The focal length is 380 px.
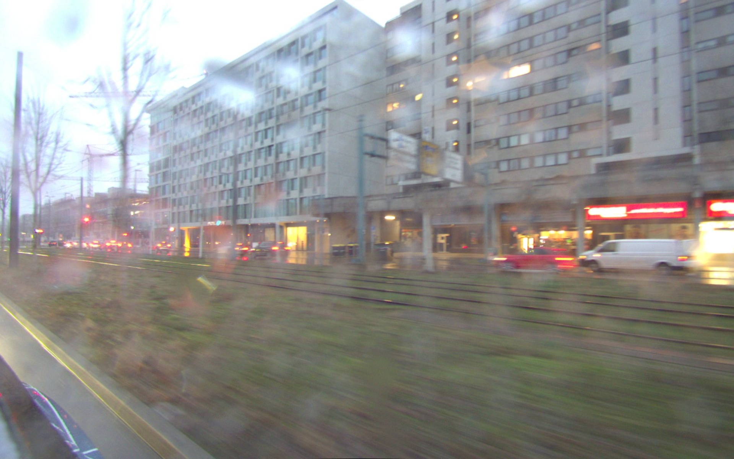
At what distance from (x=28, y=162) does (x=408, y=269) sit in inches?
625

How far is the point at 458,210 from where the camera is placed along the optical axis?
43.8 metres

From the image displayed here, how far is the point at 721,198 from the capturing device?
25.1 metres

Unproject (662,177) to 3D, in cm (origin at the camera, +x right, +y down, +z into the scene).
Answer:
(2059, -335, 2608)

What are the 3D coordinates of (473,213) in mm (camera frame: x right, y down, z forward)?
(12523, -1574, 42717)

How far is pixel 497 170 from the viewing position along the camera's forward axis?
47.0 metres

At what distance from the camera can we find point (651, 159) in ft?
109

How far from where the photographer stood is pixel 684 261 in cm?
2047

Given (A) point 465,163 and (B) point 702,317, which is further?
(A) point 465,163

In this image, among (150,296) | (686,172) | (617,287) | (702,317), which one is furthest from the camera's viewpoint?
(686,172)

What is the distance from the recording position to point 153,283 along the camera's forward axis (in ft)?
40.5

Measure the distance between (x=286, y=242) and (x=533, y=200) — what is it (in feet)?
124

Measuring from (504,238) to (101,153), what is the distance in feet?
126

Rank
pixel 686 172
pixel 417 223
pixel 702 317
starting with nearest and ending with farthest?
1. pixel 702 317
2. pixel 686 172
3. pixel 417 223

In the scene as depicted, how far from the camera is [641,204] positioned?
28.0 metres

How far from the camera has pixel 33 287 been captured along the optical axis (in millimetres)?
10836

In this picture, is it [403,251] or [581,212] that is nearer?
[581,212]

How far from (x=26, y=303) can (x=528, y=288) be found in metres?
12.5

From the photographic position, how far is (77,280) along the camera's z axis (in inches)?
528

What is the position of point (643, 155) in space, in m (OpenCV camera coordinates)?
(23.62, -5.87, 31.91)

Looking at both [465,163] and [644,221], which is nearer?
[465,163]

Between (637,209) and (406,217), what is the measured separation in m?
25.2

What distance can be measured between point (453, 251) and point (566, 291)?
33761 millimetres
